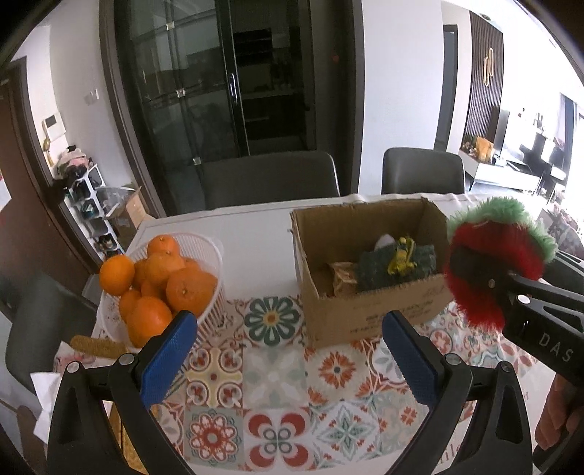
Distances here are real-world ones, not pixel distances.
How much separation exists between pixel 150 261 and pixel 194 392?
8.58 inches

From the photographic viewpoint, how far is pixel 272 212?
575 millimetres

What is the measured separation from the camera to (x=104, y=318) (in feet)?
0.931

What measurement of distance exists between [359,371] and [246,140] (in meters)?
1.412

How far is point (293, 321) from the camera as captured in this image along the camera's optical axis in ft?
1.165

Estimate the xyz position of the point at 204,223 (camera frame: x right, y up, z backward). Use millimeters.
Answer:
(-226, 68, -567)

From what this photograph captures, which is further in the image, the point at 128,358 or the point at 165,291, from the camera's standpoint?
the point at 165,291

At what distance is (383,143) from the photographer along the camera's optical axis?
1280 millimetres

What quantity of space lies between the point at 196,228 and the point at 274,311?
0.325 m

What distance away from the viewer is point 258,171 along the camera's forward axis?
1.883ft

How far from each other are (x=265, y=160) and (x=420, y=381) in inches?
23.07

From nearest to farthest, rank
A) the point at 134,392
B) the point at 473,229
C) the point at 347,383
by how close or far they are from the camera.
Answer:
the point at 134,392
the point at 473,229
the point at 347,383

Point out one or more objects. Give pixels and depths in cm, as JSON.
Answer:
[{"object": "patterned runner", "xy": [274, 369], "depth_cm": 29.9}]

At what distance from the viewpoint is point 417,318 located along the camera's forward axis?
298 millimetres

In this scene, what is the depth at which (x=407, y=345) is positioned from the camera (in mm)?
82

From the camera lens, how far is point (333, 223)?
331 mm

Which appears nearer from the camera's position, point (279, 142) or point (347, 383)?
point (347, 383)

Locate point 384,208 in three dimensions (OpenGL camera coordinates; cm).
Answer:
(14.7, 6.2, -32.1)
